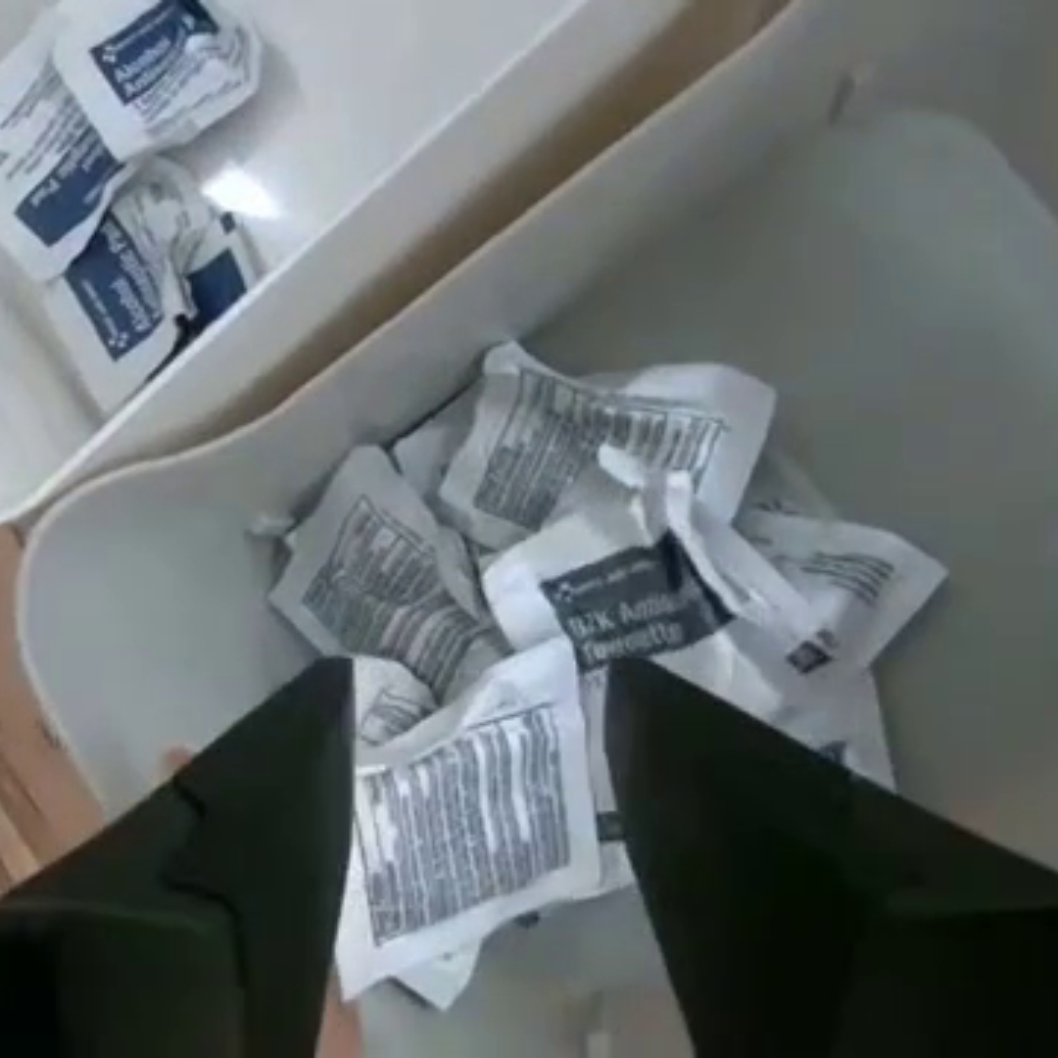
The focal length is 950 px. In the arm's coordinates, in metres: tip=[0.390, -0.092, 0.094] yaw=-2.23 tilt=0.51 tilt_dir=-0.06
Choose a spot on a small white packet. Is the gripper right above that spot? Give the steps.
Small white packet: pixel (160, 57)
Spot straight below the gripper: (574, 649)
Gap right in the image ≈ -0.094 m
Gap up in the image ≈ 0.133 m
Image right, in the arm's axes = (cos(yaw), sin(yaw)) = (cos(-2.23), sin(-2.23)) = (-0.612, -0.790)
Image up, in the arm's axes = (-sin(yaw), cos(yaw)) = (0.790, -0.612)
Move = gap right × image right + gap up × image up = -0.094 × (-0.612, -0.790) + 0.133 × (0.790, -0.612) = (0.163, -0.007) m
Goal = tip + move = (0.390, -0.092) + (0.163, -0.007) = (0.553, -0.099) m
Distance to move = √(0.163² + (-0.007)²) = 0.163 m
Lined up (within 0.02 m)? 0.163 ≥ 0.02, so no
